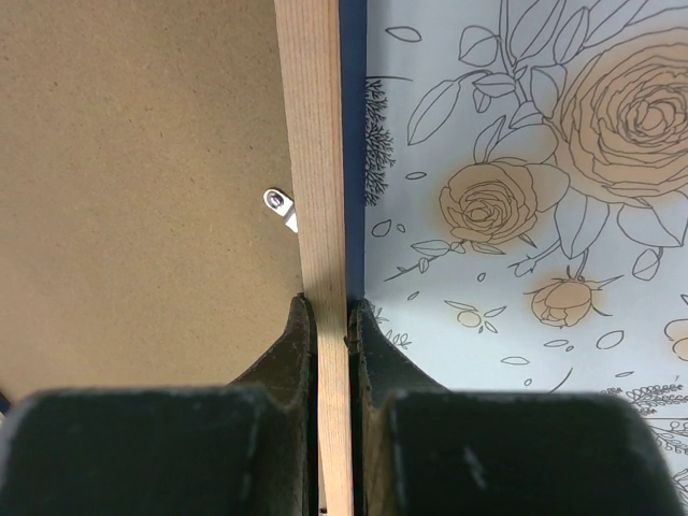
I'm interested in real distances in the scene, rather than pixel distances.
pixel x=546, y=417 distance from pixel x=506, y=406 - 0.3 cm
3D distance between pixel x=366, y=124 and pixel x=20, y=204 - 18.2 cm
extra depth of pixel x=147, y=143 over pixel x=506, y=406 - 11.7 cm
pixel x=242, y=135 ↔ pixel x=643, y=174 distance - 11.1 cm
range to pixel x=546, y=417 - 3.3 cm
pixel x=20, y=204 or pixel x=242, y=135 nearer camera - pixel x=242, y=135
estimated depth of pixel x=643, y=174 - 10.1 cm
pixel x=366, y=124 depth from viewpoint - 11.8 cm
